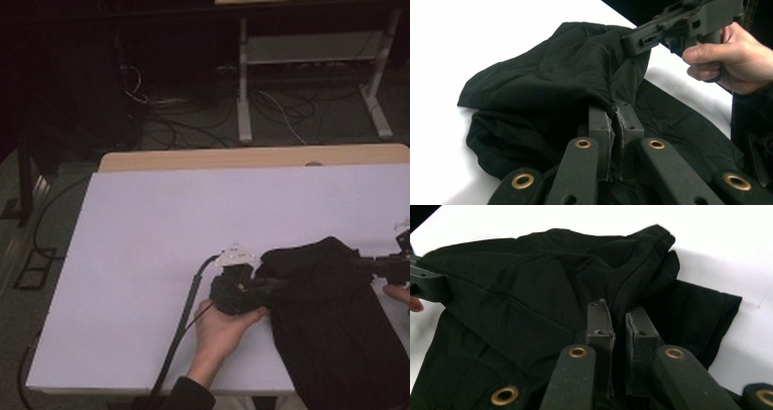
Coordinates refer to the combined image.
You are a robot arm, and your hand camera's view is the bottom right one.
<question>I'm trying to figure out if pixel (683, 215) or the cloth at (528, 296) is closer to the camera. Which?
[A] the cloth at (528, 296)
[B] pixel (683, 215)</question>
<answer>A</answer>
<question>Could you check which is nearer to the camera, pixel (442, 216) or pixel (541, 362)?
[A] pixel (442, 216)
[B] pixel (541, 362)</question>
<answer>B</answer>
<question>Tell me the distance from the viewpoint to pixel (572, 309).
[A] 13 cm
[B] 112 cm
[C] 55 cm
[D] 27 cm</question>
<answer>A</answer>
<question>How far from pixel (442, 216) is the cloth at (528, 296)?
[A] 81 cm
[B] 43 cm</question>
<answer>B</answer>
